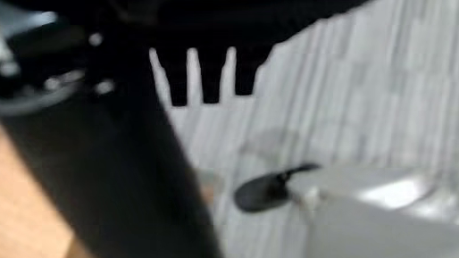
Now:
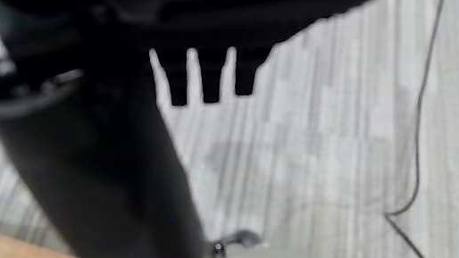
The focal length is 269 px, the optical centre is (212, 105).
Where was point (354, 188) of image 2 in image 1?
[443, 129]
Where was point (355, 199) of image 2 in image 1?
[444, 140]
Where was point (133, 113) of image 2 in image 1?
on the gripper
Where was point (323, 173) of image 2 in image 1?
[406, 112]
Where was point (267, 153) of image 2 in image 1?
[342, 91]
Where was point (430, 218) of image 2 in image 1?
out of view
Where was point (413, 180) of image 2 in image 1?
out of view
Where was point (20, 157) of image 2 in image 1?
on the gripper
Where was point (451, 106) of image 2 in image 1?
out of view
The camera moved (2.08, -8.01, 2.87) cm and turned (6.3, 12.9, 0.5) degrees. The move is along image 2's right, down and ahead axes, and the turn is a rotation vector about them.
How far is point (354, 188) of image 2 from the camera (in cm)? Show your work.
Same point in image 1: (443, 129)
Lens distortion: small
With the camera's turn undone = (443, 129) rotated by (-6.3, -12.9, -0.5) degrees = (356, 152)
Shift in y = 152 - 188 = -36 px
Pixels from centre = 152 - 105 = 47 px
Depth = (focal length × move down - pixels from centre × move ahead) / shift = (269 × (-8.01) - 47 × 2.87) / (-36) = (-2154.69 - 134.89) / (-36) = -2289.58 / (-36) = 63.6 cm
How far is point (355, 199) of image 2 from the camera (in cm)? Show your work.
Same point in image 1: (444, 140)
Lens distortion: small
With the camera's turn undone = (444, 140) rotated by (-6.3, -12.9, -0.5) degrees = (358, 162)
Shift in y = 162 - 199 = -37 px
Pixels from centre = 162 - 105 = 57 px
Depth = (focal length × move down - pixels from centre × move ahead) / shift = (269 × (-8.01) - 57 × 2.87) / (-37) = (-2154.69 - 163.59) / (-37) = -2318.28 / (-37) = 62.7 cm
